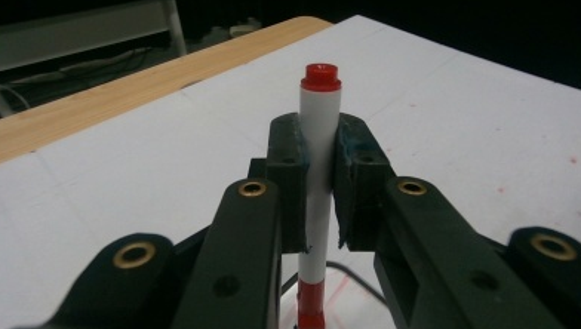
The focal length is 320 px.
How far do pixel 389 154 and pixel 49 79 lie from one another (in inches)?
63.95

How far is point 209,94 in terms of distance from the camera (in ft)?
0.976

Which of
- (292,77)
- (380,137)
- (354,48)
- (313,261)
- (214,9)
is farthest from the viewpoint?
(214,9)

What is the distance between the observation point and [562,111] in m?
0.283

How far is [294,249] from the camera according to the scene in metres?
0.087

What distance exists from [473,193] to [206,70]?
0.288 meters

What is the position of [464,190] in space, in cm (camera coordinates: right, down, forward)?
(11.8, 1.8, 21.5)

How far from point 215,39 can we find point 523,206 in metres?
1.995

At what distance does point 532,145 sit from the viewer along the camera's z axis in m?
0.249

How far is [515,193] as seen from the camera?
21.3 centimetres

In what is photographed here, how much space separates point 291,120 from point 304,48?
287mm

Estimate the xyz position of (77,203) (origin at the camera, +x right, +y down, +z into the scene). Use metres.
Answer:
(-0.134, 0.025, 0.204)

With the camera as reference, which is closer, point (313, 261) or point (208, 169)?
point (313, 261)

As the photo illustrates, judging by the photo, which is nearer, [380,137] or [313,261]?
[313,261]

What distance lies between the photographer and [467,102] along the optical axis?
0.293 m

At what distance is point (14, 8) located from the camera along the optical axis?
1.122 metres

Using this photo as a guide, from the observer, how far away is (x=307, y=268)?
0.122 metres

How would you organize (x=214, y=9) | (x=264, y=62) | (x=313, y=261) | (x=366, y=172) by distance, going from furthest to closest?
(x=214, y=9), (x=264, y=62), (x=313, y=261), (x=366, y=172)

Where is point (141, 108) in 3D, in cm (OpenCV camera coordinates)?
(-12.8, -4.8, 27.9)

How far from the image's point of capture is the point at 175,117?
10.66 inches

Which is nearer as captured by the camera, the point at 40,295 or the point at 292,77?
the point at 40,295

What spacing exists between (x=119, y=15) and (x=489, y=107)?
1489mm

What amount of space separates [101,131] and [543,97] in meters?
0.398
